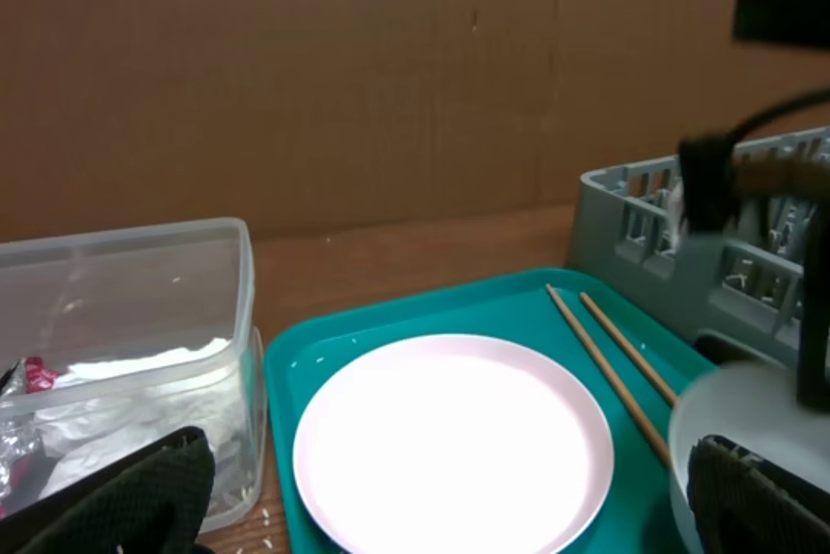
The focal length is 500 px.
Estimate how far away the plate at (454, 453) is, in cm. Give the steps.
Physical size ≈ 18.5 cm
Opposite edges: (294, 443), (612, 443)
Size in the image = 612 − 294 = 318 px
Distance from the camera = focal length × physical size ÷ size in the image = 500 × 18.5 ÷ 318 = 29.1 cm
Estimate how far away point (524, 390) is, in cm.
34.6
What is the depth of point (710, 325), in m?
0.375
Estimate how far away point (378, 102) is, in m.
0.551
